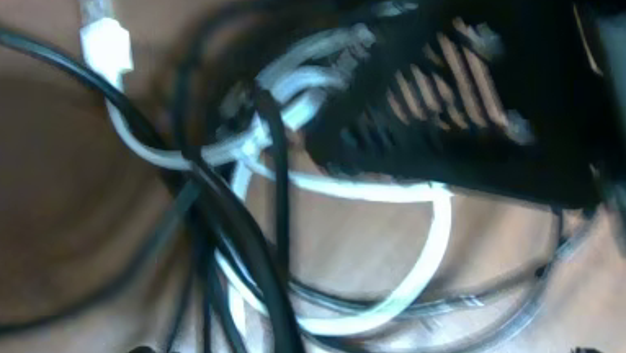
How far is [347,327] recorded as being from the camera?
7.87 inches

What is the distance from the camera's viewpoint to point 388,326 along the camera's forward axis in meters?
0.205

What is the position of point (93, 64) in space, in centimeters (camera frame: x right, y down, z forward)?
(-7.2, -3.7, 18.7)

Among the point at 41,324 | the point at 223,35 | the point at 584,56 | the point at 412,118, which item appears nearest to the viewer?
the point at 584,56

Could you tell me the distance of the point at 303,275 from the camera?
0.648 feet

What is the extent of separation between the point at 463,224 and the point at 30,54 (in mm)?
171

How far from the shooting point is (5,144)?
176 millimetres

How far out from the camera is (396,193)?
0.693 ft

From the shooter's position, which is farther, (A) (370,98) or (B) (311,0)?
(B) (311,0)

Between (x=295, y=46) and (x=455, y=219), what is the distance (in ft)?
0.316

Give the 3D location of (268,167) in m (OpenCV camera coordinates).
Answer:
(-0.015, -0.003, 0.196)

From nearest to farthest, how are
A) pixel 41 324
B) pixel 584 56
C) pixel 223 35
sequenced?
pixel 584 56
pixel 41 324
pixel 223 35

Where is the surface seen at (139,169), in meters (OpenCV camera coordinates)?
(-0.058, -0.002, 0.187)

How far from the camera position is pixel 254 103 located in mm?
193

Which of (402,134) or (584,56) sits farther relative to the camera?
(402,134)

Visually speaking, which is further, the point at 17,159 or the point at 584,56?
the point at 17,159

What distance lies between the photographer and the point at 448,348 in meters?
0.211

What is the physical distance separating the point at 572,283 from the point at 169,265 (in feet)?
0.582

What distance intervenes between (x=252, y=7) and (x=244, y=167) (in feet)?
0.205

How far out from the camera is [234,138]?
19.1 cm

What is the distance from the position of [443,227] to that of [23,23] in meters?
0.168

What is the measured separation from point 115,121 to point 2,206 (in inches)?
1.67

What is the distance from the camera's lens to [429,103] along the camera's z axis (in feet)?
0.414
